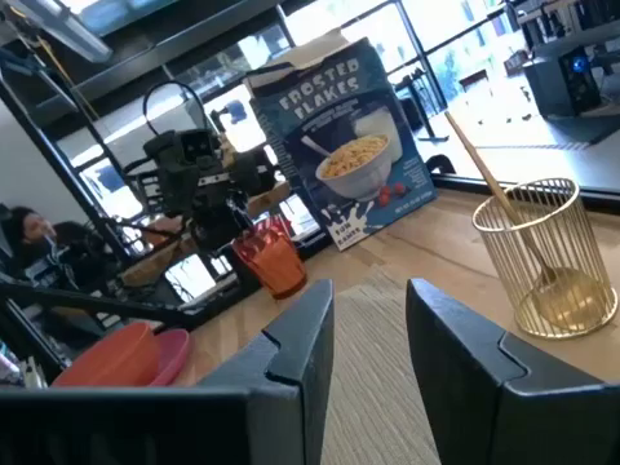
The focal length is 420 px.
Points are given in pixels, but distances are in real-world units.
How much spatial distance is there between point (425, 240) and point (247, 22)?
3.67 meters

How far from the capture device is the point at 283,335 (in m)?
0.07

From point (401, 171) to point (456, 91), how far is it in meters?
3.38

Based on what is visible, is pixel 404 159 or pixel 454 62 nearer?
pixel 404 159

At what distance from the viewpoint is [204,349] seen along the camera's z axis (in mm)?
683

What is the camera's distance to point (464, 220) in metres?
0.65

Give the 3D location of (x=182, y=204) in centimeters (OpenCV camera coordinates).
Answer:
(-20.0, -4.4, 67.6)

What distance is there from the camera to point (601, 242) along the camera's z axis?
424 mm

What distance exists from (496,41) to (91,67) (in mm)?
3516

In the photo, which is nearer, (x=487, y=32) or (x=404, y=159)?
(x=404, y=159)

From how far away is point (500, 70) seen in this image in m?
3.70

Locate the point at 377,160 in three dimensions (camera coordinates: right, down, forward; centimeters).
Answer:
(12.3, -12.9, 75.0)

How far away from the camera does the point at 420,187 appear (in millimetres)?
783

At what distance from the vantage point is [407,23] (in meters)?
3.61

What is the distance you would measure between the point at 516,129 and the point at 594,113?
23.48 inches

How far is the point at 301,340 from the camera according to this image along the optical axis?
7.1 centimetres

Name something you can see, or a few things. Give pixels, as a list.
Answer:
- gold spoon (482, 165)

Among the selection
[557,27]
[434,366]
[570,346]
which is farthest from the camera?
[557,27]
